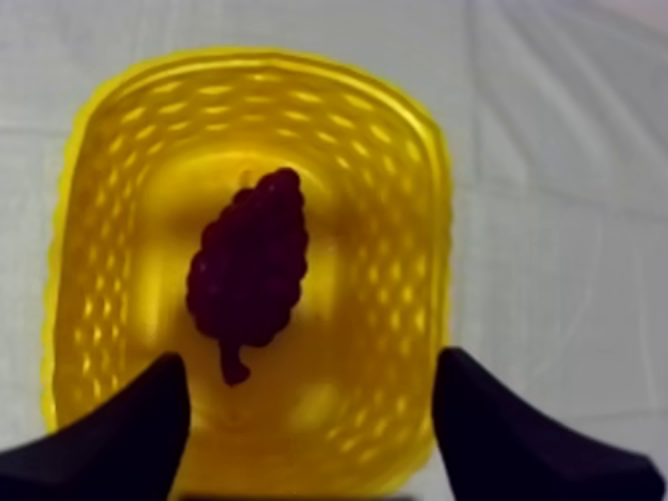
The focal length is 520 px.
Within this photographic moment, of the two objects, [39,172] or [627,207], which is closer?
[39,172]

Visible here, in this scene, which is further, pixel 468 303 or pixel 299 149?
pixel 468 303

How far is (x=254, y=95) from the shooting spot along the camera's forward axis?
0.853ft

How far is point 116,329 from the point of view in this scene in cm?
25.0

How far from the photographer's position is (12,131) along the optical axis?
0.980 feet

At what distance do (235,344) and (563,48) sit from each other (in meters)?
0.355

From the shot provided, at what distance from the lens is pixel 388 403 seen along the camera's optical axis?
0.898 ft

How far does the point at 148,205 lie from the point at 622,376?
0.376 metres

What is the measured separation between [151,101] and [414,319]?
171 mm

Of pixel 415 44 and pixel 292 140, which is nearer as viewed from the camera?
pixel 292 140

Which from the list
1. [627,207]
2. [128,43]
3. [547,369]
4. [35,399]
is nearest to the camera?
[35,399]

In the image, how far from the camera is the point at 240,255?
27.4 centimetres

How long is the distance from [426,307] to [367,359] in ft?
0.209

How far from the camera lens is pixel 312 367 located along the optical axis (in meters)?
0.319

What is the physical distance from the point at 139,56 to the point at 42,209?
0.403 feet

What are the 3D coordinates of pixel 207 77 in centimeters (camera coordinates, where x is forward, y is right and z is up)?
(23.2, -6.0, 8.2)

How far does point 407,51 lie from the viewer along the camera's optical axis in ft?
1.181

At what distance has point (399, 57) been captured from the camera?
35.8 cm

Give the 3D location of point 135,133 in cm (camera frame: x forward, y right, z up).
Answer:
(24.4, -10.0, 5.9)

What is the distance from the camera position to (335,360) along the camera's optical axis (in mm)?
321

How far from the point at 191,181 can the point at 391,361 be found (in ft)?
0.538

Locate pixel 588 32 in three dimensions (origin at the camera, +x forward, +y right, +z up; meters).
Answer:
(0.400, 0.231, 0.198)

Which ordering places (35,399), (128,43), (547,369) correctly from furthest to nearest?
(547,369) → (128,43) → (35,399)
